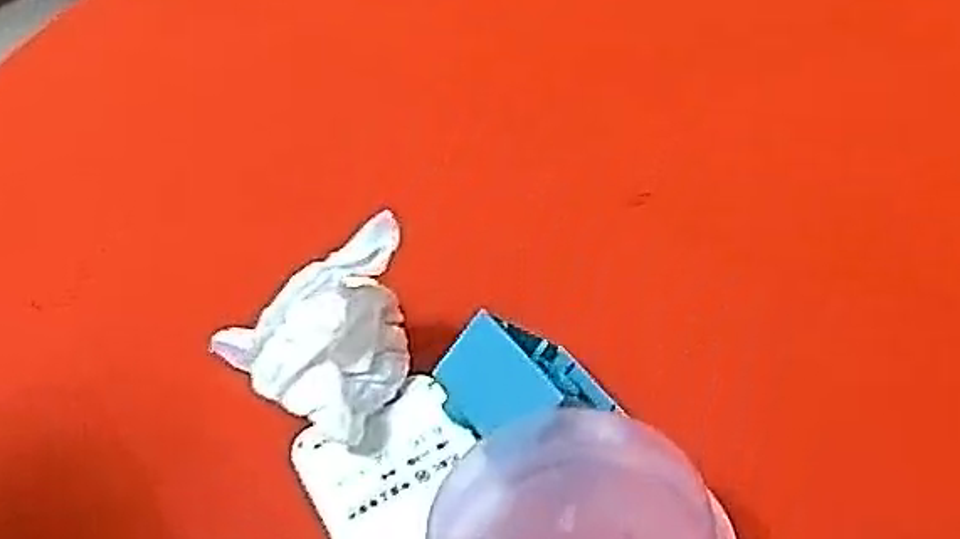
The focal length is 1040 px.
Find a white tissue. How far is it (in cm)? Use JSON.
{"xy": [327, 348], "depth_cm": 22.1}
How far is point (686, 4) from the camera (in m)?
0.34
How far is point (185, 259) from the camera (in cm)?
29.9
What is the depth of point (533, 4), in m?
0.36
